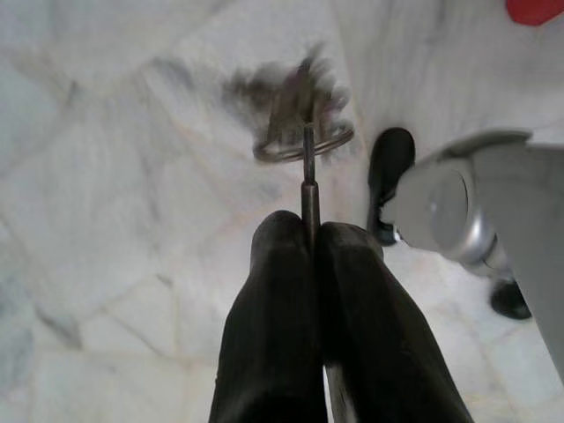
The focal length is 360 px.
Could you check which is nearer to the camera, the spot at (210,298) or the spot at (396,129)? The spot at (396,129).
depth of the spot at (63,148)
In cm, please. Approx. 65.6 centimetres.
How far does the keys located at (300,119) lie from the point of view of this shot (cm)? Approx. 12.1 centimetres.
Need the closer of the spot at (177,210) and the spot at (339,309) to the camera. The spot at (339,309).
